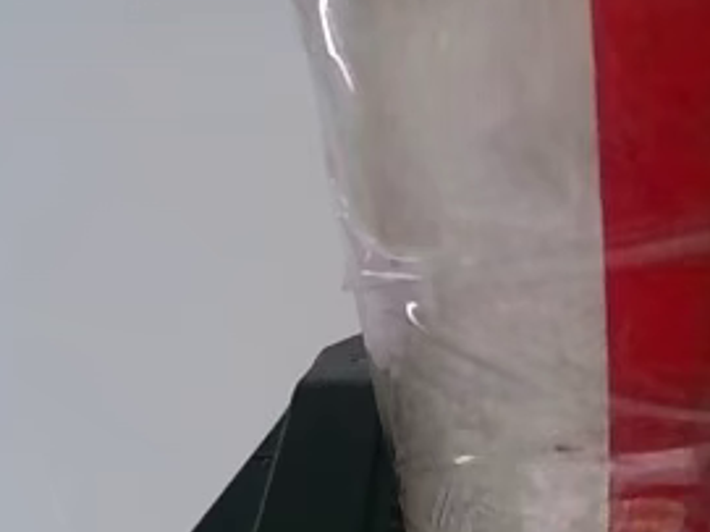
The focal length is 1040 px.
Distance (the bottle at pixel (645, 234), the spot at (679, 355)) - 0.8 centimeters.
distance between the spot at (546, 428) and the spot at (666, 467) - 0.8 centimeters.
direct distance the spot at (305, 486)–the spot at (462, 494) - 1.1 centimeters.
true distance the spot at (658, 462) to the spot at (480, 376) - 1.2 centimeters.
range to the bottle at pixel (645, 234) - 5.7 centimeters.
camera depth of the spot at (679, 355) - 5.8 centimeters.
